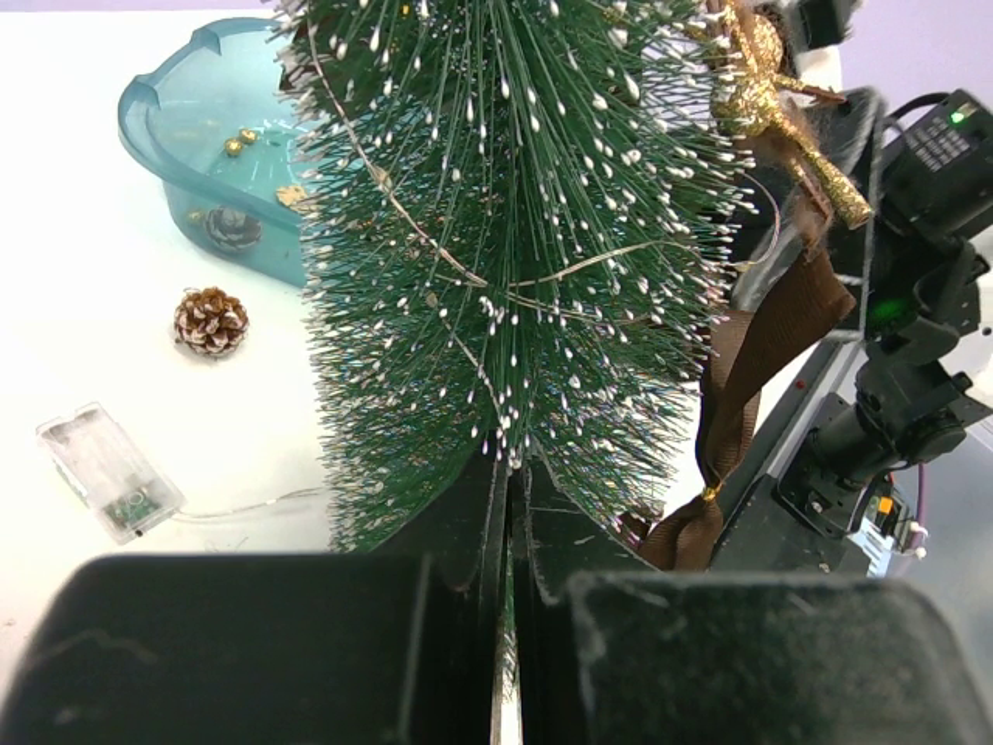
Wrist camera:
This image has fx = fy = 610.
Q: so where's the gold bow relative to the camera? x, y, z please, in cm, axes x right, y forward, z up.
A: (5.1, 11.7, 5.4)
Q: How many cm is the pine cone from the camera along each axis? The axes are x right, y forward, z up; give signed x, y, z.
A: (-18.5, 37.8, 3.3)
